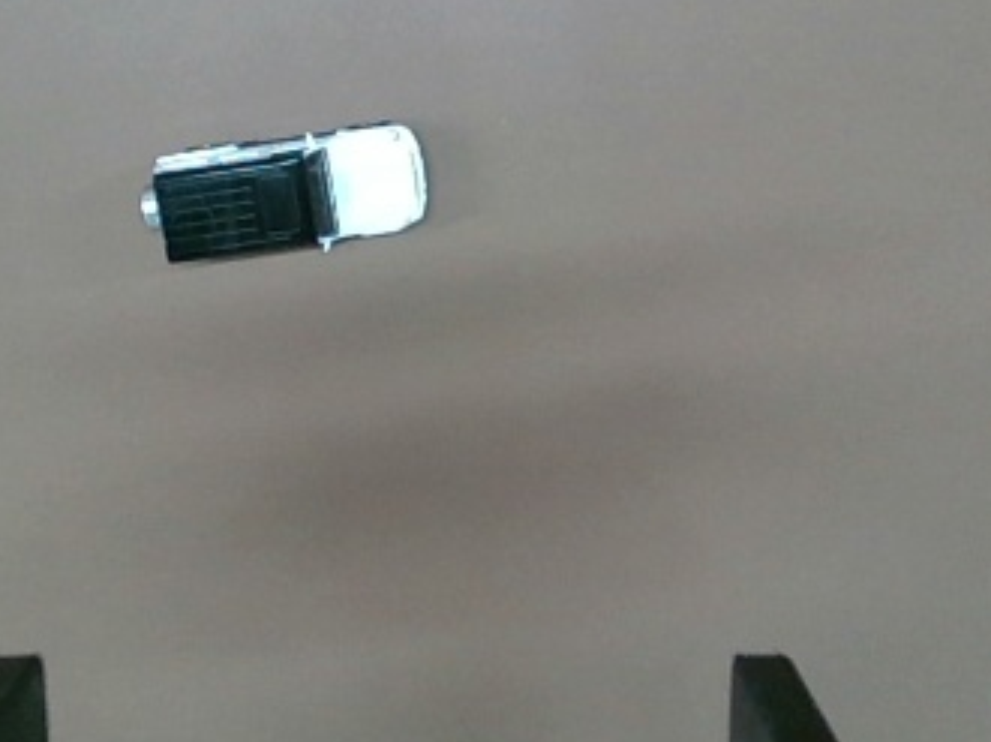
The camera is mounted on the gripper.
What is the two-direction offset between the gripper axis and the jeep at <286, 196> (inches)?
Left by 2.9 inches, up by 1.9 inches
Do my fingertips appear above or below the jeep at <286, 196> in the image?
Below
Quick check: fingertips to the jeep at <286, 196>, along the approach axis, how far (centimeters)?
Approximately 38.1 centimeters
